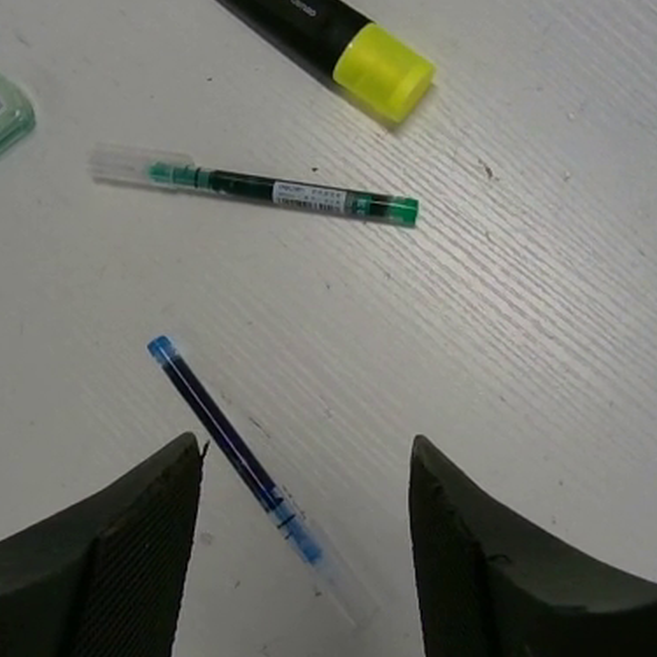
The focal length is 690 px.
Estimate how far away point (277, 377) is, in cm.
28.3
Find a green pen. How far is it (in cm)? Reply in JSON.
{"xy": [114, 163], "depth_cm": 29.6}
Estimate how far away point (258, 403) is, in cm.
28.4
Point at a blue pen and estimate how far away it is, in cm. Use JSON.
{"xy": [309, 543], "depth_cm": 27.8}
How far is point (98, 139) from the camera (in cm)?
29.8
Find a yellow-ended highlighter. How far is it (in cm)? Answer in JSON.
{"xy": [333, 39], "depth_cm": 27.0}
